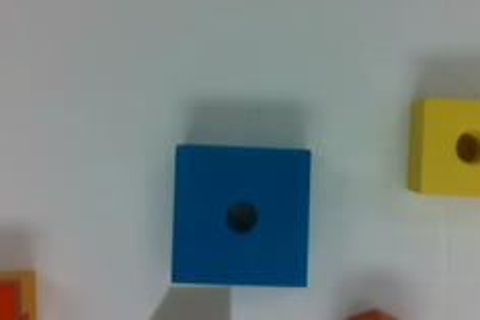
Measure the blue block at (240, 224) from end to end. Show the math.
True size: about 6.8 cm
Edges: (239, 283), (243, 148)
Apparent size = sqrt((243 - 239)^2 + (283 - 148)^2) = 135 px
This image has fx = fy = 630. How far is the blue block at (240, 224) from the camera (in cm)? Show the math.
Depth = focal length * true size / apparent size = 630 * 6.8 / 135 = 31.7 cm
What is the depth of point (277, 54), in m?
0.347
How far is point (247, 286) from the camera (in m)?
0.347
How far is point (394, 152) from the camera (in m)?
0.347
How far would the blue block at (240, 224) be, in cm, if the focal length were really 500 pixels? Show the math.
Depth = focal length * true size / apparent size = 500 * 6.8 / 135 = 25.2 cm
